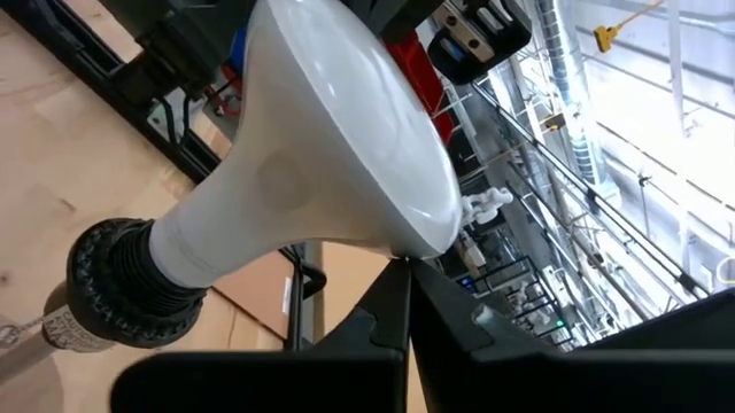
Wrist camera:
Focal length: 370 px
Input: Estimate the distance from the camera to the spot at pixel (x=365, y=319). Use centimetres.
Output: 6.7
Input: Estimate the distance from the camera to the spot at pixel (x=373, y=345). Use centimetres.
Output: 5.7
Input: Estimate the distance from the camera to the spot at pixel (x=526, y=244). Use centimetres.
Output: 493.1
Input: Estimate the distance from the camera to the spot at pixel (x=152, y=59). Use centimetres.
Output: 45.5
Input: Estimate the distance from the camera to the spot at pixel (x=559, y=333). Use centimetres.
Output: 466.2
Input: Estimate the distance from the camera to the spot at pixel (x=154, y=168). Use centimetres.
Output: 48.5
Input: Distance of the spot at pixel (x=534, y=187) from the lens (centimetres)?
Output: 487.5
